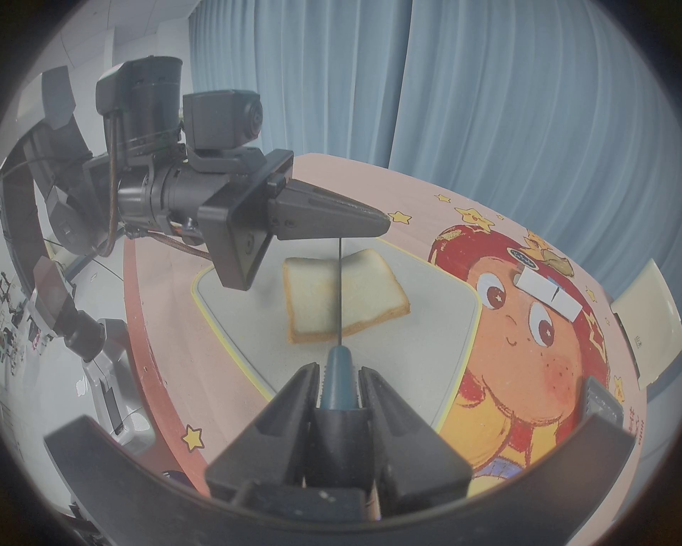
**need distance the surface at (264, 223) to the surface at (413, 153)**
Roughly 93.5 cm.

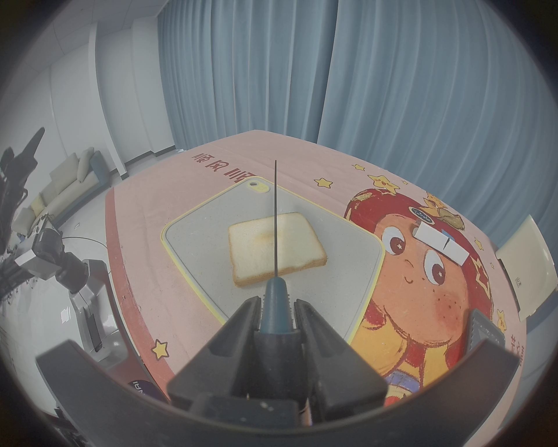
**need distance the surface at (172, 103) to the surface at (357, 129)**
Roughly 284.2 cm.

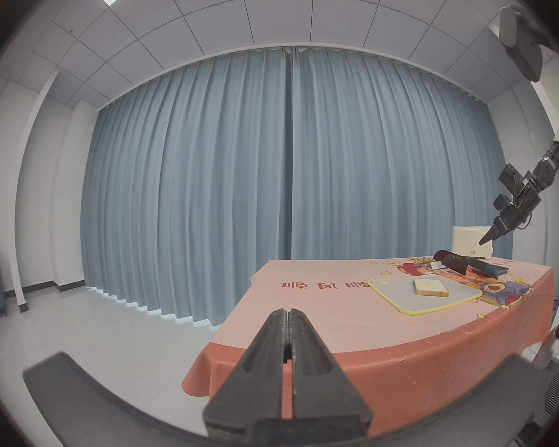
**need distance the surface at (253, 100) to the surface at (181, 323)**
Roughly 209.1 cm.

